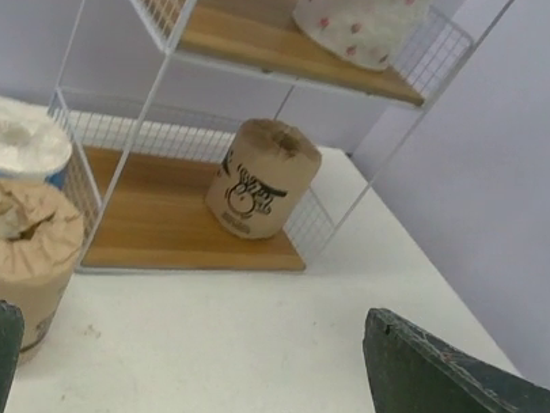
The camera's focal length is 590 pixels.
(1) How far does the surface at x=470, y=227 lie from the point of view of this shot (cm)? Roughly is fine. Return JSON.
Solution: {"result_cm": 94}
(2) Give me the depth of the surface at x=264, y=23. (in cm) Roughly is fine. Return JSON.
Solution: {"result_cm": 56}
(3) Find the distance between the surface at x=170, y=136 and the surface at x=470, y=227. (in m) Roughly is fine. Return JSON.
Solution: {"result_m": 0.48}
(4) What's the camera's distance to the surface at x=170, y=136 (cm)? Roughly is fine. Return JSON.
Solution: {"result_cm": 82}
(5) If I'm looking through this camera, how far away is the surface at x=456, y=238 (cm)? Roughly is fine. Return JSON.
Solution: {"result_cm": 96}
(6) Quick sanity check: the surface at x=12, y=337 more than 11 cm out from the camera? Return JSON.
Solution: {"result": true}
